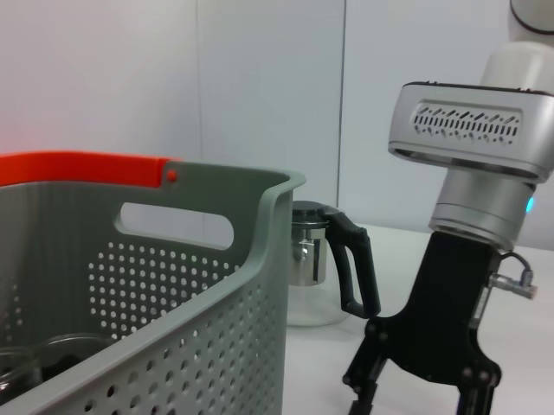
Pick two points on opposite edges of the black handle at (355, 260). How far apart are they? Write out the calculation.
True size ≈ 3.8 cm
Endpoints: (337, 265), (372, 257)
Apparent size = √((372 − 337)² + (265 − 257)²) = 36 px
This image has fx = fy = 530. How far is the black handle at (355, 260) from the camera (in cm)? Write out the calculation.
Distance from the camera = focal length × true size ÷ apparent size = 530 × 3.8 ÷ 36 = 55.9 cm
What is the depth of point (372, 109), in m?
0.89
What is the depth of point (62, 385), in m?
0.17
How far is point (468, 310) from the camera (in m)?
0.32
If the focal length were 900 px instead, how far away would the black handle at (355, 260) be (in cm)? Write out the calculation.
Distance from the camera = focal length × true size ÷ apparent size = 900 × 3.8 ÷ 36 = 95.0 cm
